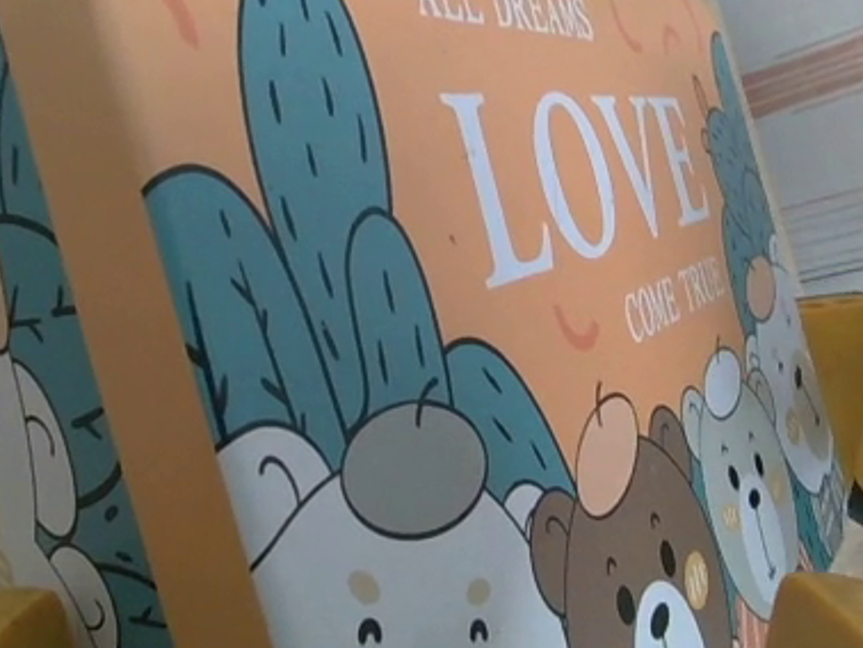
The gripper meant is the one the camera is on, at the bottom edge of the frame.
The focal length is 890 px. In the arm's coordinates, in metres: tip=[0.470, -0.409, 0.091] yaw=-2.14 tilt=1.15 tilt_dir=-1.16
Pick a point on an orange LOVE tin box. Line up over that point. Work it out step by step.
Orange LOVE tin box: pixel (313, 293)
Going straight down, the gripper lands at: (411, 617)
Offset right in the picture ≈ -0.024 m
Offset up in the picture ≈ 0.026 m
Picture right, in the arm's axes = (cos(yaw), sin(yaw)) = (cos(-2.14), sin(-2.14)) = (-0.539, -0.842)
Picture up, in the arm's axes = (-sin(yaw), cos(yaw)) = (0.842, -0.539)
Move = offset right × picture right + offset up × picture up = -0.024 × (-0.539, -0.842) + 0.026 × (0.842, -0.539) = (0.035, 0.006) m
Goal = tip + move = (0.470, -0.409) + (0.035, 0.006) = (0.505, -0.403) m
Distance to move = √(0.035² + 0.006²) = 0.036 m
Lined up before the move (within 0.02 m)? 0.036 ≥ 0.02, so no
